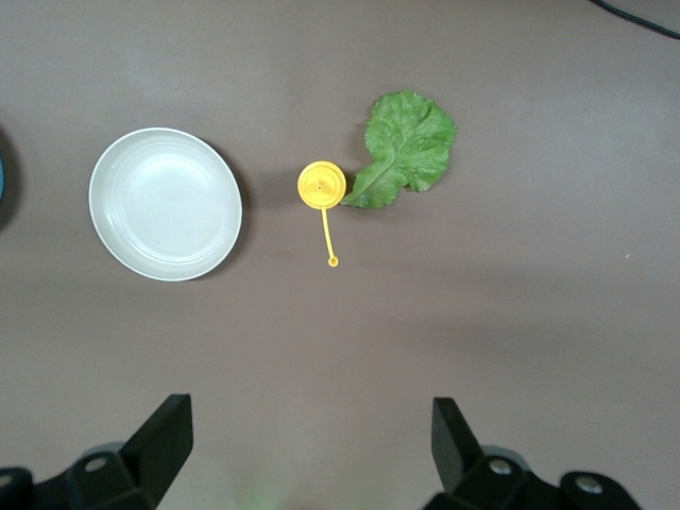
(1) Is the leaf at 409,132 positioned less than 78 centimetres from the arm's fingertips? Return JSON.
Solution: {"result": true}
